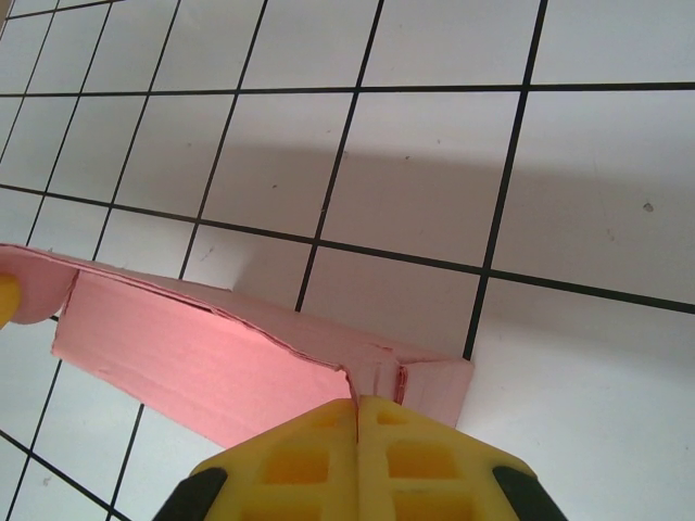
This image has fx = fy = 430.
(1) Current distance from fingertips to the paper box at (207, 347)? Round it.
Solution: 3 inches
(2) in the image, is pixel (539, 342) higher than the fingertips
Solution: yes
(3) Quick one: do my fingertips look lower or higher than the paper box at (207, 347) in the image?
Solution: lower
